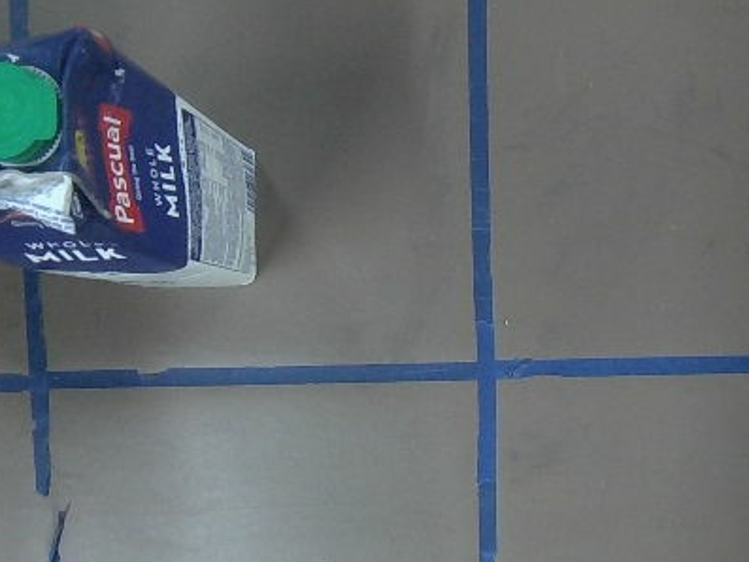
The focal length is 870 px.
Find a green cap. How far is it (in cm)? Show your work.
Pixel: (6, 104)
Endpoints: (7, 63), (7, 161)
Size in the image = 161 − 63 = 98 px
Actual size ≈ 3.1 cm
Depth = focal length × actual size ÷ size in the image = 870 × 3.1 ÷ 98 = 27.5 cm
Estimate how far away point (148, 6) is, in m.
0.460
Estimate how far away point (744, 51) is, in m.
0.467
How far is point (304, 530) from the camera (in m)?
0.487
